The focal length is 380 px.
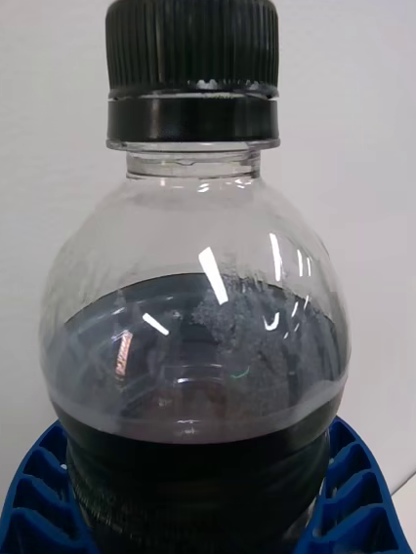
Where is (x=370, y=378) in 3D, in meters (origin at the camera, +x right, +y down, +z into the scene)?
(0.143, 0.090, 0.337)

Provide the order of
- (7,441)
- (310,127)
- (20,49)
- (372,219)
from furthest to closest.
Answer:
(372,219) > (310,127) > (7,441) > (20,49)

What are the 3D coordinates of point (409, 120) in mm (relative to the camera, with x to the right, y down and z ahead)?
(145, -113, 276)

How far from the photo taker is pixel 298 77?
214 millimetres

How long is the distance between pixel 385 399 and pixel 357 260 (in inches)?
6.37

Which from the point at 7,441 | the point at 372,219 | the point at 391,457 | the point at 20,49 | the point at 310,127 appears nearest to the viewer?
the point at 20,49

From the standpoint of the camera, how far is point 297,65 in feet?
0.70

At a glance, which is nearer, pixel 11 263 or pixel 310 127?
pixel 11 263

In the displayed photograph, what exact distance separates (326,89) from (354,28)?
40mm

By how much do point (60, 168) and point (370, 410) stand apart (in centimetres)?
33.4

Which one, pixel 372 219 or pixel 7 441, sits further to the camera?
pixel 372 219

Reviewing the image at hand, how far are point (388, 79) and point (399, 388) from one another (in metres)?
0.28

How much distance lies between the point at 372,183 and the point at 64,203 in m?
0.21

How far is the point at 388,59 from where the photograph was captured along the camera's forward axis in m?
0.25

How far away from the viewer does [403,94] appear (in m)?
0.27

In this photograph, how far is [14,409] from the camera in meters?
0.18

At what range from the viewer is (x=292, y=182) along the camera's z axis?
230 millimetres

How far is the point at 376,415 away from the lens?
1.193 feet

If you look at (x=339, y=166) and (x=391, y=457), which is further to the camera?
(x=391, y=457)

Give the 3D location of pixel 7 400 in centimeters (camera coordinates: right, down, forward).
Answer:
(-9.5, 5.8, 17.9)

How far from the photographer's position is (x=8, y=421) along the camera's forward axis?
18.1cm

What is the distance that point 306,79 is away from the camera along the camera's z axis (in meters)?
0.22
